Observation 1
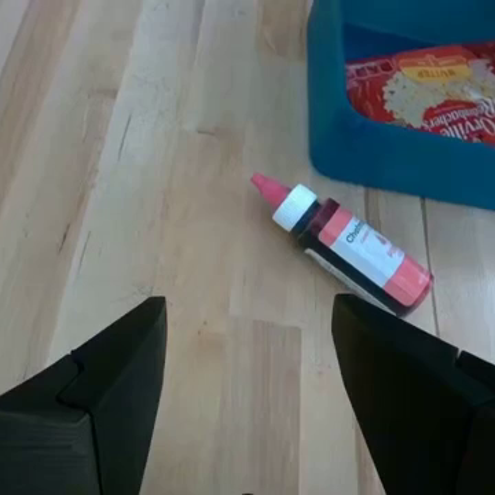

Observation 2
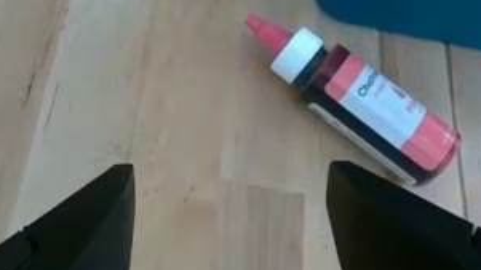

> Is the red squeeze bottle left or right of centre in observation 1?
Right
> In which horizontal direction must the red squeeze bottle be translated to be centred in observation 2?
Left
